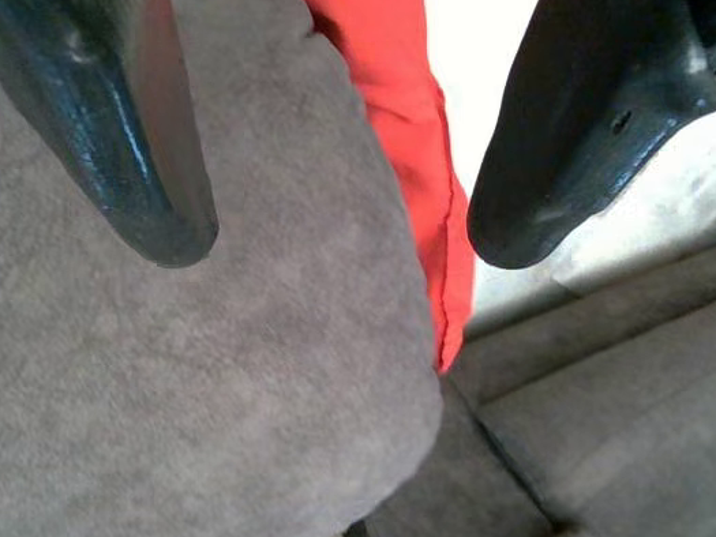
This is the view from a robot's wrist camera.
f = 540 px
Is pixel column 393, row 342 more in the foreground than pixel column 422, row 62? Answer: yes
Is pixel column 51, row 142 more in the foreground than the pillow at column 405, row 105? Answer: yes
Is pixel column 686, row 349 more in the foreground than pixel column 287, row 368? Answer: no
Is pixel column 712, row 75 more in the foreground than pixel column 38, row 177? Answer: yes
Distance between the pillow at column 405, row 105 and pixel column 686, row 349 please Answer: They're about 812 mm apart.
